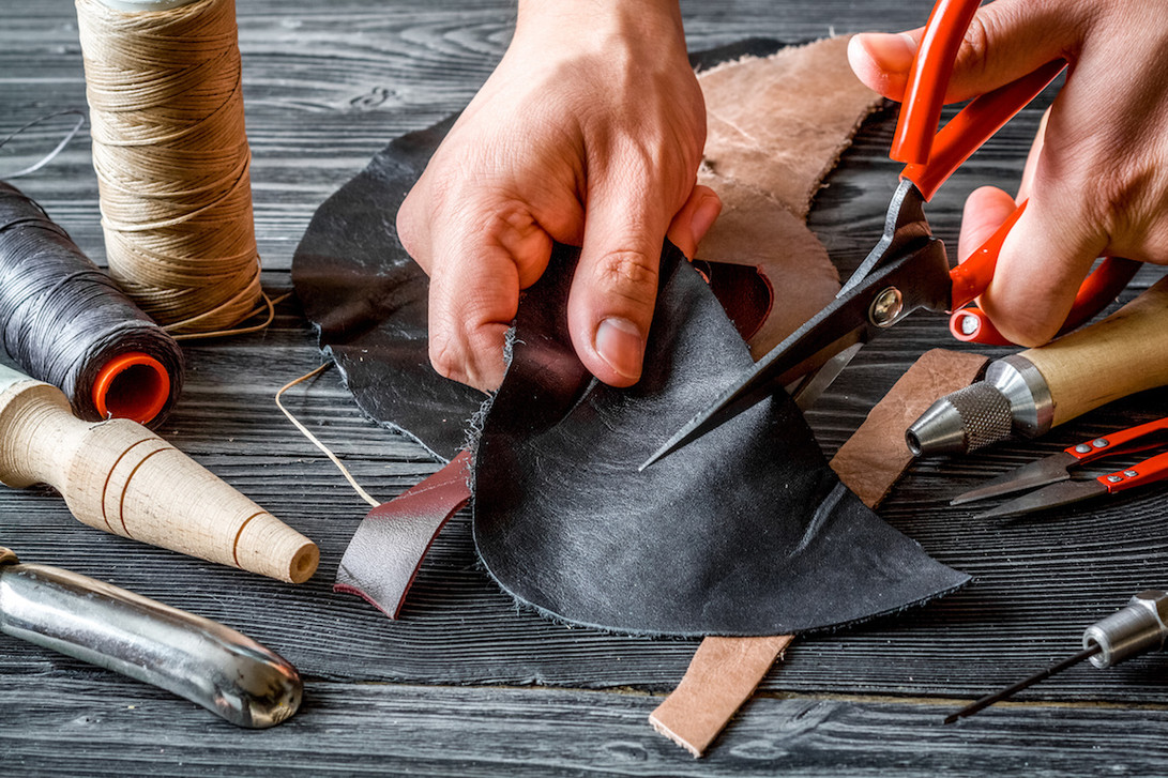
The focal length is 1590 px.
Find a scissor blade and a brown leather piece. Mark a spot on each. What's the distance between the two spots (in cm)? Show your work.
Scissor blade: at (830, 334), depth ~ 41.0 cm
Brown leather piece: at (870, 482), depth ~ 43.3 cm
Offset across the image ~ 4.2 cm
Depth offset = 43.3 - 41.0 = 2.3 cm
Total distance = sqrt(offset across the image**2 + depth offset**2) = sqrt(4.2**2 + 2.3**2) = 4.8 cm
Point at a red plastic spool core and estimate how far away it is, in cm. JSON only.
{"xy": [132, 387], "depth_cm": 47.1}
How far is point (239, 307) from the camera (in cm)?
50.8
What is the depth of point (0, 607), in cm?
38.2
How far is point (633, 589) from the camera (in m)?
0.395
